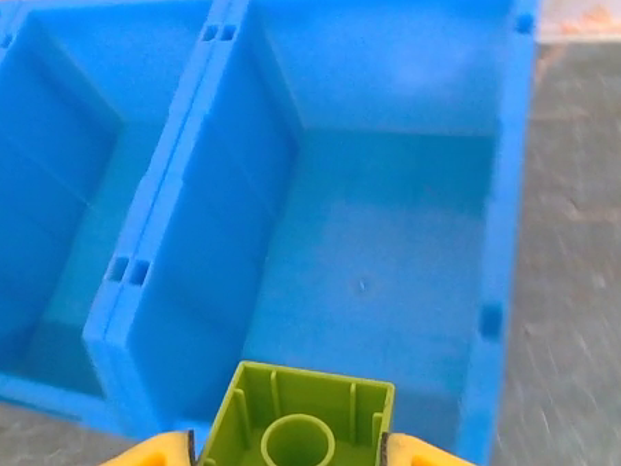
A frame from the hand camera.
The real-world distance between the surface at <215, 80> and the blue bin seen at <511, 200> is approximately 152 mm.
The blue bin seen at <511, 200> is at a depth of 201 mm.
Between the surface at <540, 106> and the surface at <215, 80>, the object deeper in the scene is the surface at <540, 106>.
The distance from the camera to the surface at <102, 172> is 406 mm.
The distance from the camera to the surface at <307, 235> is 341 mm.
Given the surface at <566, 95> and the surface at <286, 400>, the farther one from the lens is the surface at <566, 95>.
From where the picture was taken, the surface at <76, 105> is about 378 mm away.
